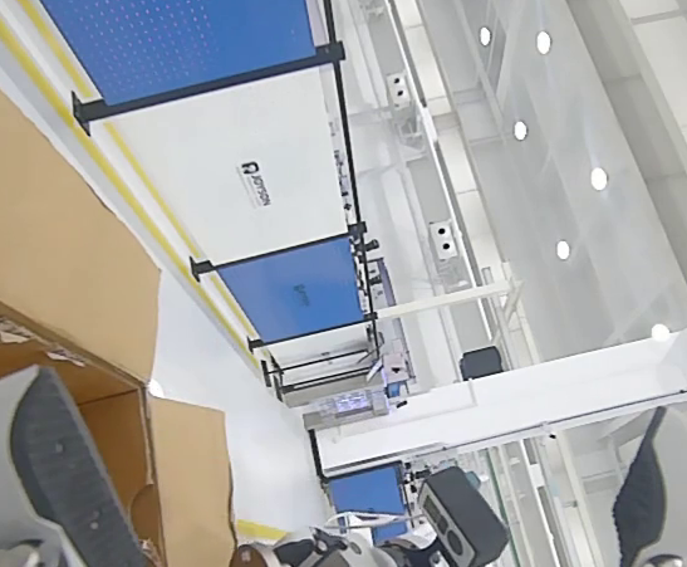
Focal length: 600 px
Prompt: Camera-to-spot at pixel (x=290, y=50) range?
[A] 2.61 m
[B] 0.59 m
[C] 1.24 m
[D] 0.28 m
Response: A

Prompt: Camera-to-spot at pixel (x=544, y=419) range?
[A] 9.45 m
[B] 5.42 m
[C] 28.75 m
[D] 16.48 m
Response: B

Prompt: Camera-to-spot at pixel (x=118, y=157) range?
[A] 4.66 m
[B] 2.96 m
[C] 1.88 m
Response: B

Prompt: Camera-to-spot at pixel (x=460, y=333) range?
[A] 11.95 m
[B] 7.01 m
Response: B

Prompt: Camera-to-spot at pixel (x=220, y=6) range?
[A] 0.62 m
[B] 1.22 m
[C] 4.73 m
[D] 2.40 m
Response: D

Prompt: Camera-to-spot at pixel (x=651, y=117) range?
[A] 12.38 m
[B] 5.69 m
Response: B

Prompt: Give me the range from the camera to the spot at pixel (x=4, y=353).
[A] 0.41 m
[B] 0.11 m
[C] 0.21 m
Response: A

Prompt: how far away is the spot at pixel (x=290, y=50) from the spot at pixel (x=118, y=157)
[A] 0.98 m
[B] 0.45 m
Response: A

